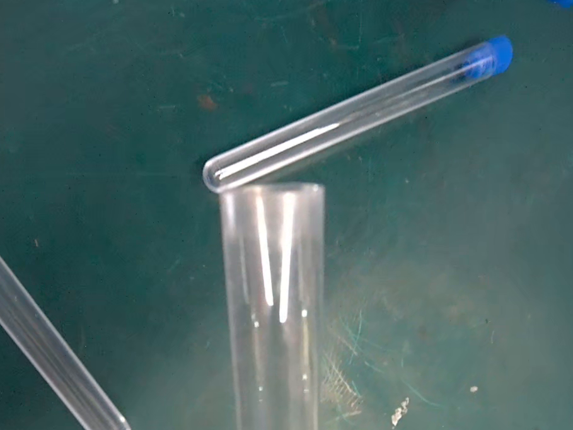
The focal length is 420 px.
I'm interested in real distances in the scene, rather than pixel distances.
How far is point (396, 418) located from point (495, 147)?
0.453ft

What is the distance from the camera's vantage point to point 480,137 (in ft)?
0.740

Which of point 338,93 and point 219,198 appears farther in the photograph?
point 338,93

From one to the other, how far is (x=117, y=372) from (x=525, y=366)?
20.3 cm

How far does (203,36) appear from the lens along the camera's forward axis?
0.652 feet

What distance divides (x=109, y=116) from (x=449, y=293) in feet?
0.570

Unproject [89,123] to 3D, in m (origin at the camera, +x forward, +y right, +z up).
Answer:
(0.182, -0.081, 0.033)

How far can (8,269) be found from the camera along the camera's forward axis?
6.49 inches

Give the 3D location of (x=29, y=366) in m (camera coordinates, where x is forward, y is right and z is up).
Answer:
(0.161, -0.103, -0.057)

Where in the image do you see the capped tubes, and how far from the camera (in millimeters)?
[357, 111], 211 millimeters

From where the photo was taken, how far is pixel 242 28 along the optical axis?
203 mm

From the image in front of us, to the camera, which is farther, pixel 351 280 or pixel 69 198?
pixel 351 280

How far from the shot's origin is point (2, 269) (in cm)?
16.4

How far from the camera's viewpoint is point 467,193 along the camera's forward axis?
0.220 metres

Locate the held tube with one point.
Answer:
(274,360)

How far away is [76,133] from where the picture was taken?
180mm

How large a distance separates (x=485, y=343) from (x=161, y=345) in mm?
161

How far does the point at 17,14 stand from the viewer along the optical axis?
18.2 cm
